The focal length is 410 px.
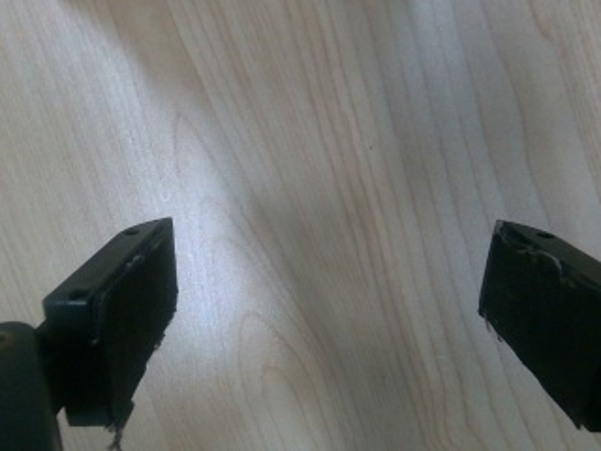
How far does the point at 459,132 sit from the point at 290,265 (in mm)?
76

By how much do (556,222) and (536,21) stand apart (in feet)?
0.23

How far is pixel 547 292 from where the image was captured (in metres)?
0.08

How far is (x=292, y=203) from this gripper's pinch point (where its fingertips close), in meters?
0.04

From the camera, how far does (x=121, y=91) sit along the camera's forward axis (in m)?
0.14

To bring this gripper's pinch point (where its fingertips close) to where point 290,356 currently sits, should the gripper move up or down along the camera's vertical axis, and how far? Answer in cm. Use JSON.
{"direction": "down", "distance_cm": 4.2}

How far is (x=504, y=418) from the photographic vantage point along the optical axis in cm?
15.3

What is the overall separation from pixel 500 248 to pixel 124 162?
0.12 m

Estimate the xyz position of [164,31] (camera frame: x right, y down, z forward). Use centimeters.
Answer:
(-4.8, -6.8, 14.1)

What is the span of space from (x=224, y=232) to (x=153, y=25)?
0.252 feet

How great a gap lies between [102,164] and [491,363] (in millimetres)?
159

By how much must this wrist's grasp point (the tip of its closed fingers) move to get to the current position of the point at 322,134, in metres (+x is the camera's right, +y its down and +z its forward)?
(0.002, -0.038, 0.031)

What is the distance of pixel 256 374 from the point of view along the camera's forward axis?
5.98 inches

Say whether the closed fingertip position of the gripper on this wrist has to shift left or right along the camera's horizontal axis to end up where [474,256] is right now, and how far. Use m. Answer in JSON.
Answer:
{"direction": "right", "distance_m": 0.057}

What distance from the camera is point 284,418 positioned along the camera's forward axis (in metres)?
0.15

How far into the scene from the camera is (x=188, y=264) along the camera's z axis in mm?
148

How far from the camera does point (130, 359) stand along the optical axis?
0.246 feet

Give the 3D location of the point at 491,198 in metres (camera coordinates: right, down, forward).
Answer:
(0.067, -0.010, 0.146)

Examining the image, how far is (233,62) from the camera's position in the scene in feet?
0.47

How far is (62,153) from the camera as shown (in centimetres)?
14.5

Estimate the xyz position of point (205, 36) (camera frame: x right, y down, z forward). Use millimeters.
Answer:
(-33, -66, 141)

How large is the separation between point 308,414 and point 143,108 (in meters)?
0.13
